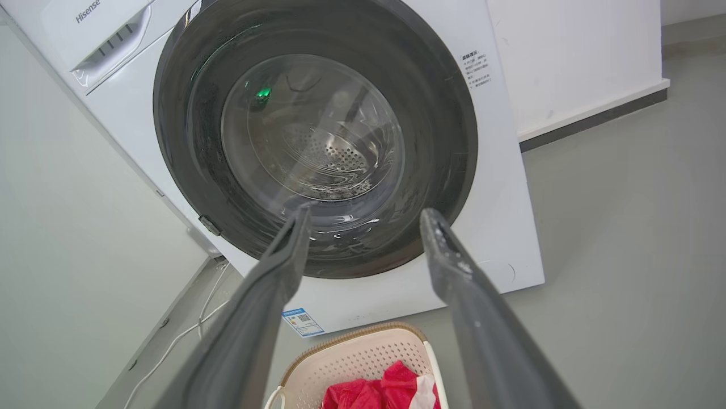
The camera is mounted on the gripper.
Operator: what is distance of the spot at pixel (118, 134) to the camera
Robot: Approximately 467 mm.
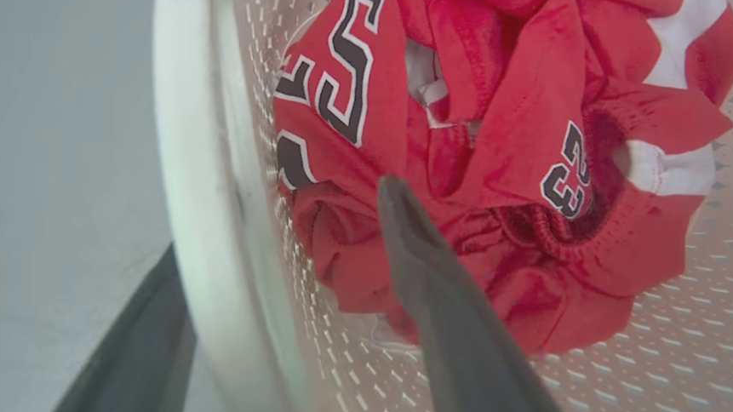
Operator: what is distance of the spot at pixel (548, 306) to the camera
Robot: Approximately 212 mm.
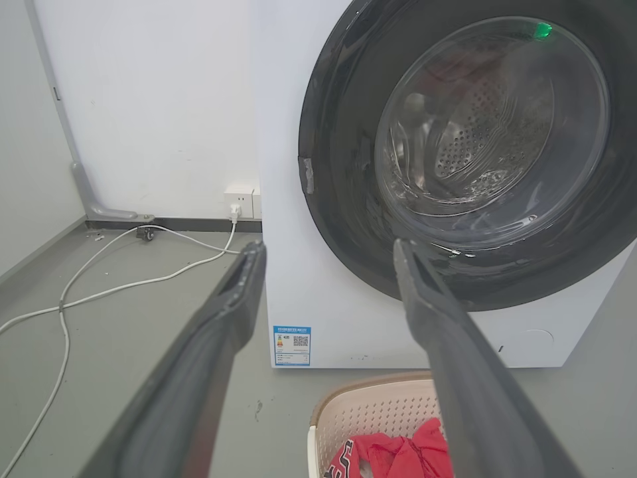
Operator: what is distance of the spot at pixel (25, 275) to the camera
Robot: Approximately 1015 mm.
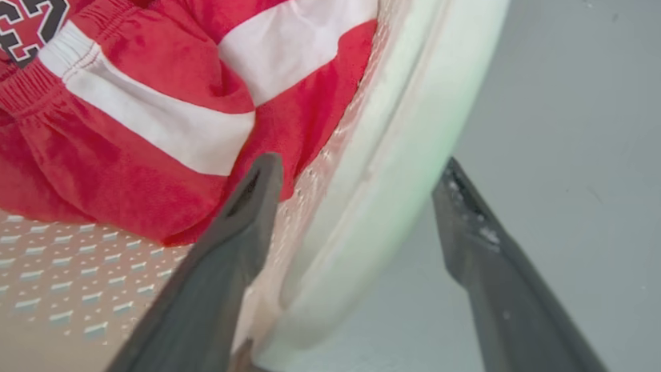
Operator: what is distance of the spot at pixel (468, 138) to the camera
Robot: Approximately 247 mm.
